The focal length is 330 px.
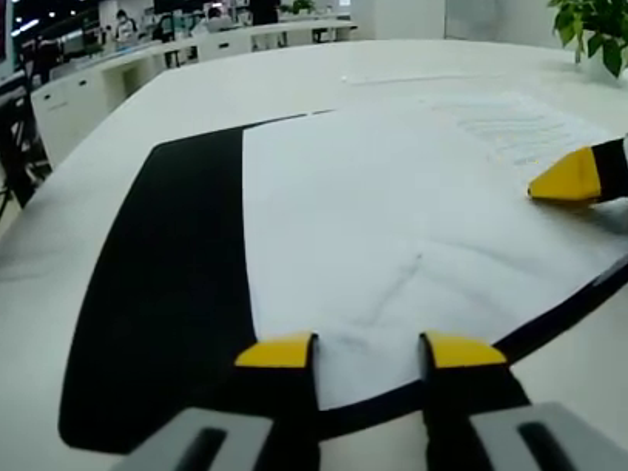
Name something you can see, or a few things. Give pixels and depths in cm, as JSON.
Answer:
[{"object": "potted plant", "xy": [611, 11], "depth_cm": 37.5}, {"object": "blank page", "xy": [381, 221], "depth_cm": 18.2}]

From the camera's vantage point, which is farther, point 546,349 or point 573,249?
point 573,249

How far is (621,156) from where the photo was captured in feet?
0.339

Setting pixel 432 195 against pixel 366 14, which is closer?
pixel 432 195

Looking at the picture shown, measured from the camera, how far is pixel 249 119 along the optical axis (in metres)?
0.360

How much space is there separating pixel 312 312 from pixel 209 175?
0.549ft

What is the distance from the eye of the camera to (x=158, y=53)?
6.269 ft

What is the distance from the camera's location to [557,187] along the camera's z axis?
14.6cm

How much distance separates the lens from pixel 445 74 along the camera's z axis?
47.9 cm

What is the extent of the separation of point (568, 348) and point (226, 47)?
2.360m

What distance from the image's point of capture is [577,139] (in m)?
0.225

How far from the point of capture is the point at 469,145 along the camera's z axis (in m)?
0.236

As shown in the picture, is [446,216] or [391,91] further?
[391,91]

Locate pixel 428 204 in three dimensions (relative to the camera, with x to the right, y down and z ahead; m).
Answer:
(0.068, -0.018, 0.186)

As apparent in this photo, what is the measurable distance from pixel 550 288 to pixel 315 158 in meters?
0.194

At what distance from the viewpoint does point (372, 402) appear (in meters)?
0.108

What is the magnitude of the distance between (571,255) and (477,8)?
3.526 m

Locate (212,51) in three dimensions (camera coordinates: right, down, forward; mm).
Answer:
(-759, -1221, 1913)
